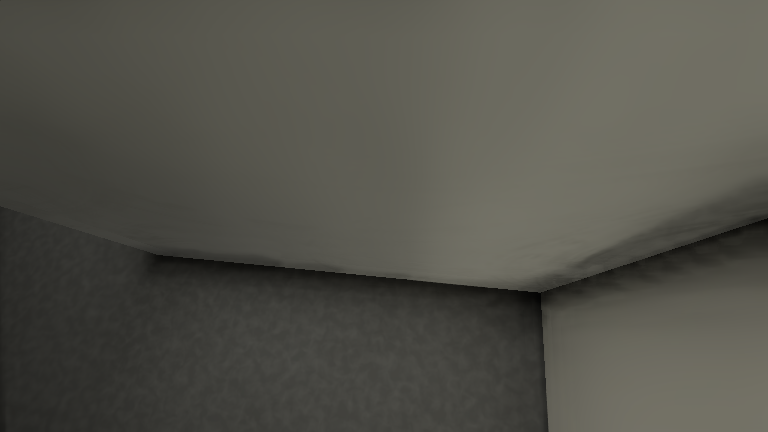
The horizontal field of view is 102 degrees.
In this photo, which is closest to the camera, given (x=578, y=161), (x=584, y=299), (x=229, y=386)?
(x=578, y=161)

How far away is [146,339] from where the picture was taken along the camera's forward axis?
57.82 inches

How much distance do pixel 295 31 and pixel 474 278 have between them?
1.134 m

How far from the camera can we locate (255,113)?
38.5 centimetres

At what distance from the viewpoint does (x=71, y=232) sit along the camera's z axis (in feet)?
5.615

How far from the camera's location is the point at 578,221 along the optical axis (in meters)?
0.587

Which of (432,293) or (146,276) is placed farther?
(146,276)

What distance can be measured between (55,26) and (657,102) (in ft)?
1.882

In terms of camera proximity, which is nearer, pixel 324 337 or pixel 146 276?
pixel 324 337

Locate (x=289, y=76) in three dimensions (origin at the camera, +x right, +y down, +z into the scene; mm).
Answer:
(-97, -143, 320)

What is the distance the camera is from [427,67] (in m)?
0.289

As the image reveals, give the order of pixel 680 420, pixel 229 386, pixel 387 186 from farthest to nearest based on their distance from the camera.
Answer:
pixel 229 386 > pixel 680 420 > pixel 387 186

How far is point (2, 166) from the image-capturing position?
0.656 meters

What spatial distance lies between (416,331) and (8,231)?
7.604ft

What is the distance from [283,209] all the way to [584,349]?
1.005 m

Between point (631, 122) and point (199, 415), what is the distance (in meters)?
1.736

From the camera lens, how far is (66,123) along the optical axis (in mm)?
459

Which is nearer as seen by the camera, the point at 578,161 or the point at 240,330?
the point at 578,161

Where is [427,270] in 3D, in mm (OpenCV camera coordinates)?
(166, 208, 1190)

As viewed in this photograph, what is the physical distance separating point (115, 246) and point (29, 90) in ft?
5.347

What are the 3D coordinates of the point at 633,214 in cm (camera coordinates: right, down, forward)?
(42.5, -0.3, 53.2)

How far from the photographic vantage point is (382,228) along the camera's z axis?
762mm

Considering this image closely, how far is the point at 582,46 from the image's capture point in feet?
0.828
